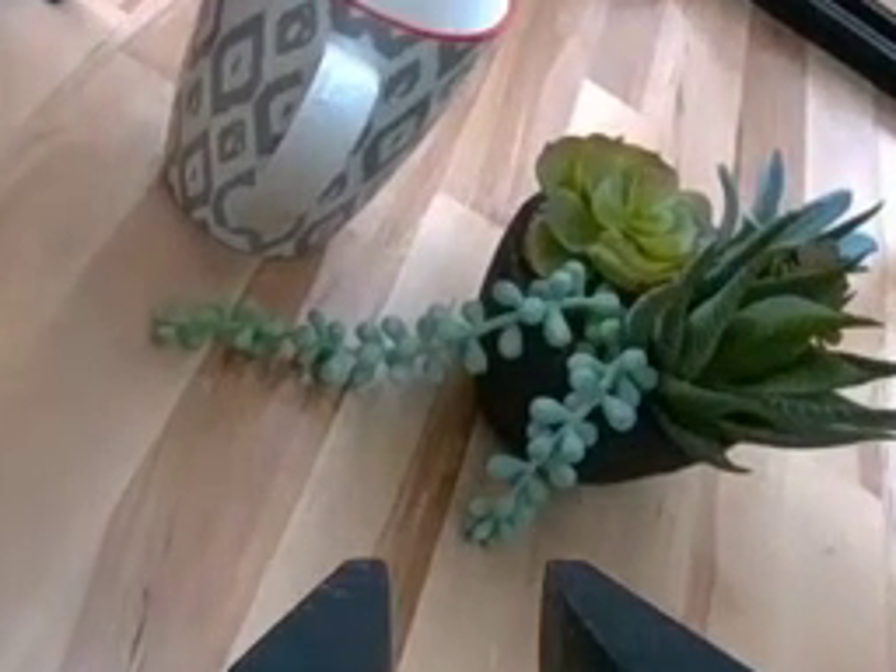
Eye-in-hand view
quick one: does the grey-patterned white mug move right or left to get to the dark pot at [628, 456]? right
With the small potted succulent as the goal, is the required motion of the grey-patterned white mug to the left or to the right in the image? right
Horizontal direction for moving the plant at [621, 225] to the grey-patterned white mug? (left/right) left
Up or down in the image: which way must the grey-patterned white mug move to reach the small potted succulent? down
Is the plant narrow enough relative to a 3 cm gripper opening? no
